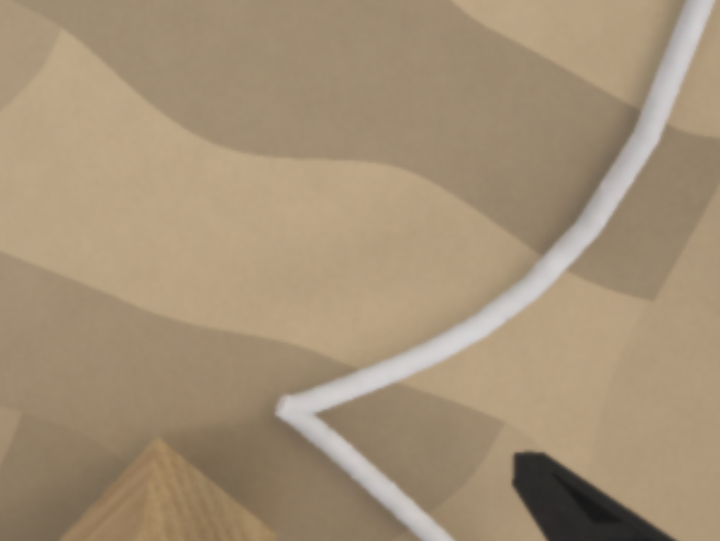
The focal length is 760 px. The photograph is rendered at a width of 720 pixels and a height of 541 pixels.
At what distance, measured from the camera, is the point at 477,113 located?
161 millimetres

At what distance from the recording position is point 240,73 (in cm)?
15.1

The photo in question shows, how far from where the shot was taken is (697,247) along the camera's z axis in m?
0.178

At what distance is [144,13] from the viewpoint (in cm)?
14.4

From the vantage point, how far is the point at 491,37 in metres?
0.157

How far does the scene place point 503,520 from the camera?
7.53 inches

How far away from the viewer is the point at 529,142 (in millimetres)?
165

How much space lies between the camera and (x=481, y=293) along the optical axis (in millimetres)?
174
